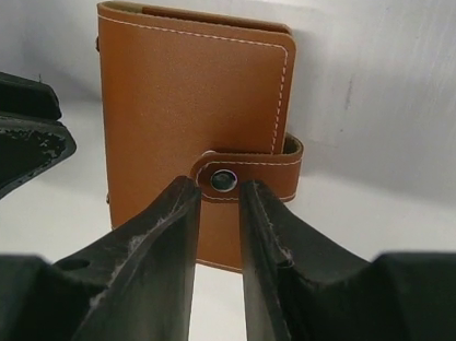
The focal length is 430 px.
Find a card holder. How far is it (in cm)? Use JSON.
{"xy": [198, 82], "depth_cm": 14.8}
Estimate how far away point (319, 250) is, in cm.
8.1
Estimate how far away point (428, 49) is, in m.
0.151
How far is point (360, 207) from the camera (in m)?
0.185
